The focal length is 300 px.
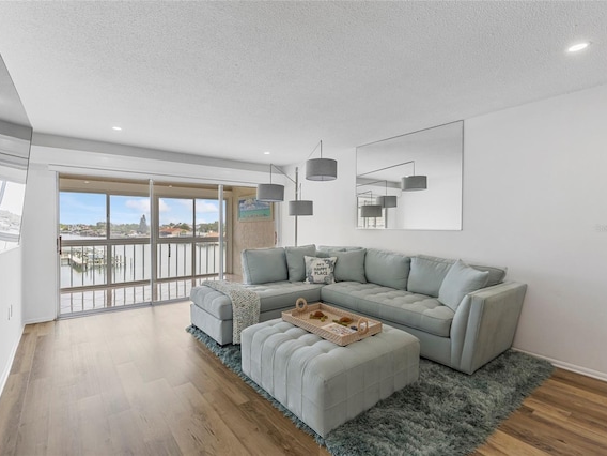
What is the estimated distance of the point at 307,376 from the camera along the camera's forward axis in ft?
6.37

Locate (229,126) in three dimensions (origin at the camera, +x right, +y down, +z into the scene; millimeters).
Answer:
(-933, -1256, 3748)

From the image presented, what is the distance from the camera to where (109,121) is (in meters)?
3.49

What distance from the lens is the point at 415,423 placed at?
6.50 feet

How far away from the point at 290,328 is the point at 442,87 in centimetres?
248

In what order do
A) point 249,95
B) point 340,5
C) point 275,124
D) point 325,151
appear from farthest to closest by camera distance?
1. point 325,151
2. point 275,124
3. point 249,95
4. point 340,5

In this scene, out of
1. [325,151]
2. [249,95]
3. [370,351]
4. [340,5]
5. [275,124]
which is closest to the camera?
[340,5]

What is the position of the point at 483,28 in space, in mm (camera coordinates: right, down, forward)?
(1100, -1223, 1913)

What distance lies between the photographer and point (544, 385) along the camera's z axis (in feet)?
8.46

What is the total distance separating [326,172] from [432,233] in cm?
173

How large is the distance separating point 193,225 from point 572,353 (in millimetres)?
6081

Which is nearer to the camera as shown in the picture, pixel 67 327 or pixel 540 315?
pixel 540 315

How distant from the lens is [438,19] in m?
1.82

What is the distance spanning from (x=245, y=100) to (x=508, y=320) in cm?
328

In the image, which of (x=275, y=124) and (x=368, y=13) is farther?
(x=275, y=124)

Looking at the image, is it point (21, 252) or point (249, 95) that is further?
point (21, 252)

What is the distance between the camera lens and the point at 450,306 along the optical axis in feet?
9.80

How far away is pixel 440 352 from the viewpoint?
110 inches

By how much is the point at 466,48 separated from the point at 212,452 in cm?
303

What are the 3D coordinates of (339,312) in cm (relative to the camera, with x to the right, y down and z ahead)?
(33, 79, 288)

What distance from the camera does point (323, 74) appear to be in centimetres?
246

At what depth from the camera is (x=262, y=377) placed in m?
2.33

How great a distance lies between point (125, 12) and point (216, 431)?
8.42 ft
